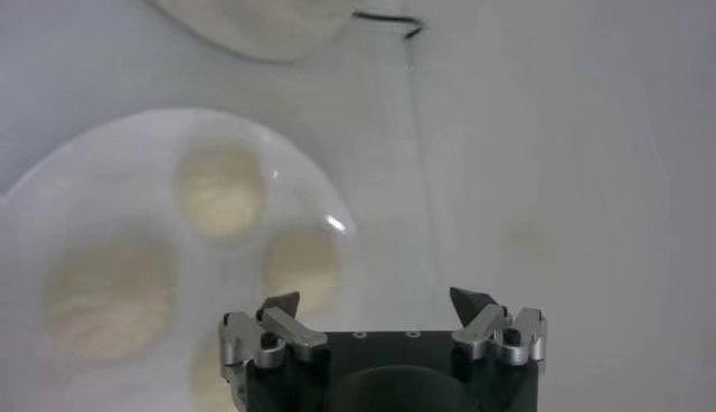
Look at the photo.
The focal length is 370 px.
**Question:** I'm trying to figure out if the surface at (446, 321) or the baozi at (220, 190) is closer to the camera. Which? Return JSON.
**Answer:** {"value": "baozi at (220, 190)"}

